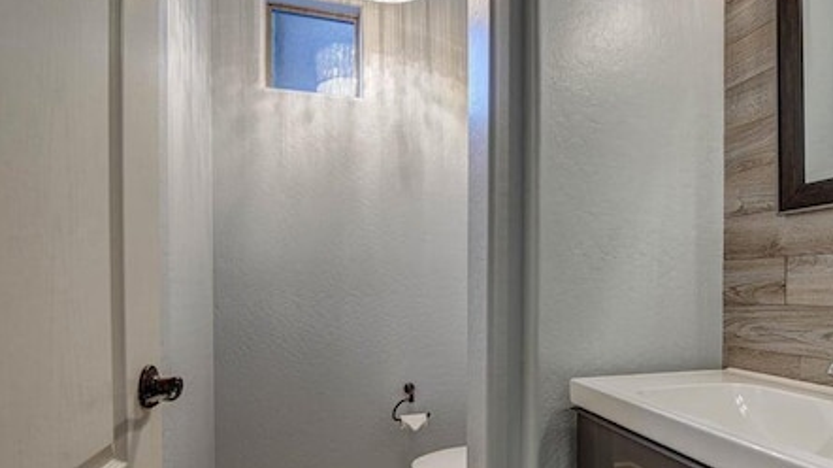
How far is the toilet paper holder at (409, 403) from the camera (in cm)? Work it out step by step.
Endpoints: (402, 386), (402, 422)
True size ≈ 18.1 cm
Size in pixels = 422 - 386 = 36 px
Focal length ≈ 470 px
Depth = focal length * true size / size in pixels = 470 * 18.1 / 36 = 236.3 cm
